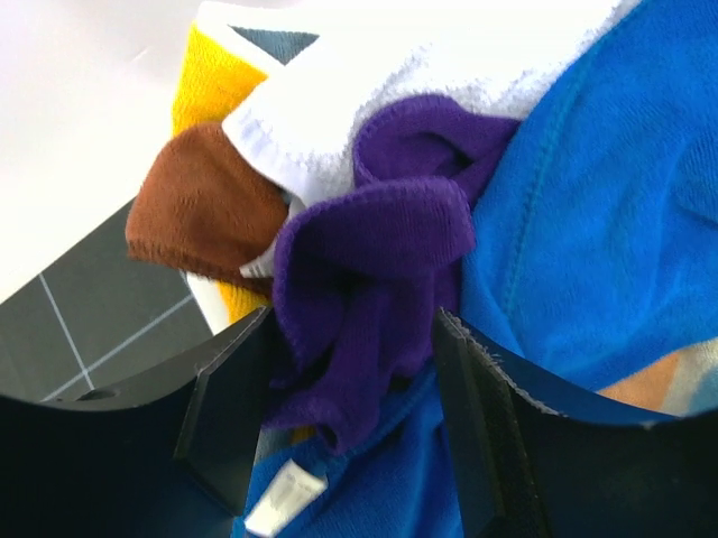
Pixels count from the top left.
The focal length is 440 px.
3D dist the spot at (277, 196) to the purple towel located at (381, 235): 5 centimetres.
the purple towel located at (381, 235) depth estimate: 13 centimetres.
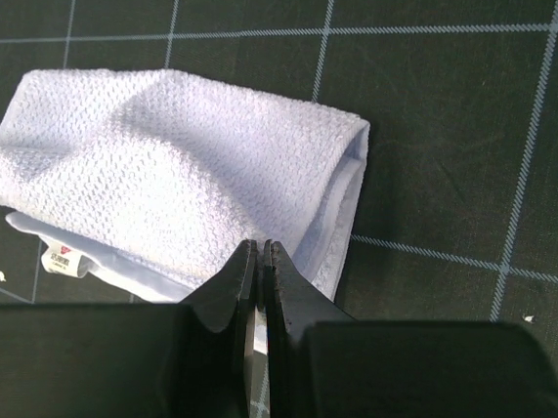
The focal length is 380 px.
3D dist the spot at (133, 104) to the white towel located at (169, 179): 8 centimetres.
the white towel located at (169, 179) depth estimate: 18 centimetres.
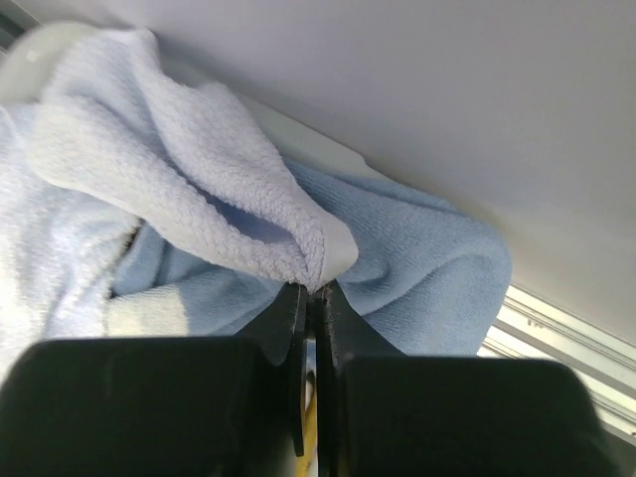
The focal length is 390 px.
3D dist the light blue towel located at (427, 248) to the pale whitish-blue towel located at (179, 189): 11 centimetres.
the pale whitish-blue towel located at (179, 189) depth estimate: 15 centimetres.
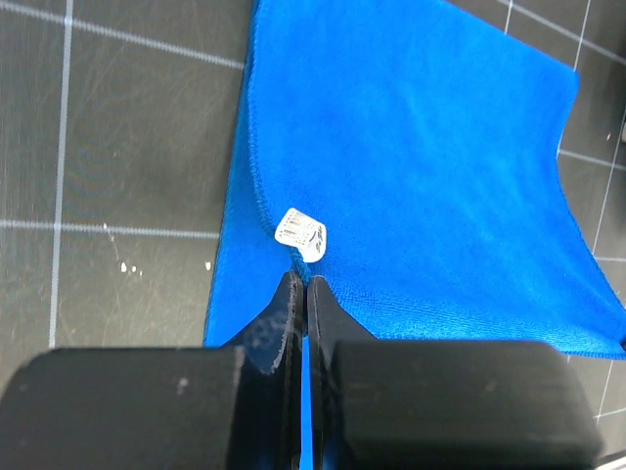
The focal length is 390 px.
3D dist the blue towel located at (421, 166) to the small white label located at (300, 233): 18 centimetres.
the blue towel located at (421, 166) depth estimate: 31 centimetres.
